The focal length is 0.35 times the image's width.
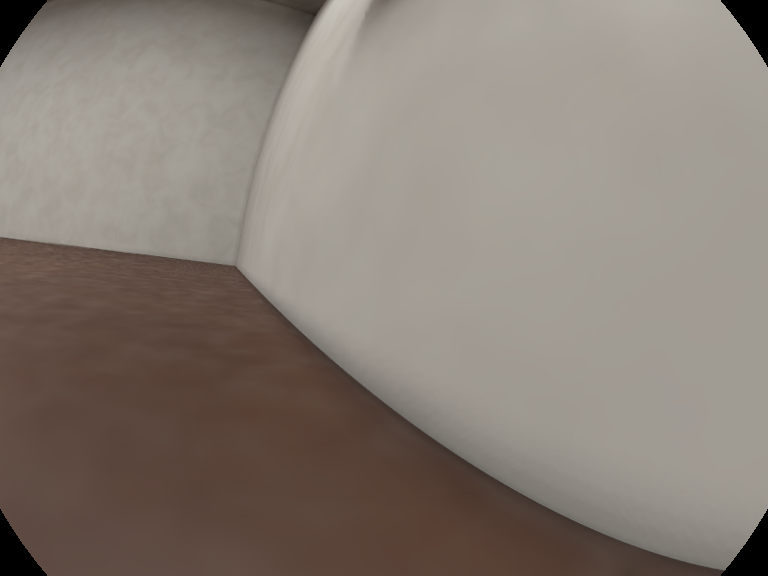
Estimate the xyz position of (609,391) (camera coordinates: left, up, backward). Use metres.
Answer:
(-0.086, -0.039, -0.070)

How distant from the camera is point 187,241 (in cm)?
262.4

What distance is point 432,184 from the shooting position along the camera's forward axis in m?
0.17

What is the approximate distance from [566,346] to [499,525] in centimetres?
8.0

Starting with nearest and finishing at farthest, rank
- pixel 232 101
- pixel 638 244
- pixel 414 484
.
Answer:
pixel 638 244
pixel 414 484
pixel 232 101

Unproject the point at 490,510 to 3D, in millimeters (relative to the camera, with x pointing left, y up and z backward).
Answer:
(-46, -96, -80)

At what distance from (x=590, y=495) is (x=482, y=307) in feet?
0.35

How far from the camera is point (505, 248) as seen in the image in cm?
12.0

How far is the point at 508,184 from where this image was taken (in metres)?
0.12

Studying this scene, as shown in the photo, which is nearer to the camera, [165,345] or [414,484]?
[414,484]

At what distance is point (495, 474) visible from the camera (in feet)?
0.34

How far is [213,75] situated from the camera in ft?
7.66

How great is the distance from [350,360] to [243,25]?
16.921ft

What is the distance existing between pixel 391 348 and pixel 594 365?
0.13 metres

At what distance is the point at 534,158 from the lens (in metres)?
0.11

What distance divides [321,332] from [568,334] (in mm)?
259

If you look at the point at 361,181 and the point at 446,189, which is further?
the point at 361,181

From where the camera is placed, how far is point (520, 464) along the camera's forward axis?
94 millimetres

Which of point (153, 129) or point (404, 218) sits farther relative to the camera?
point (153, 129)

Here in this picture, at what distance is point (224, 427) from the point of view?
0.11 meters

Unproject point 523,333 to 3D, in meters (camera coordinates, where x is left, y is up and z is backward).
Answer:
(-0.063, -0.020, -0.108)

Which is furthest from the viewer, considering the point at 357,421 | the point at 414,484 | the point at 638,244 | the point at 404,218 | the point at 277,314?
the point at 277,314

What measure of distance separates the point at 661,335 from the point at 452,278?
0.364ft
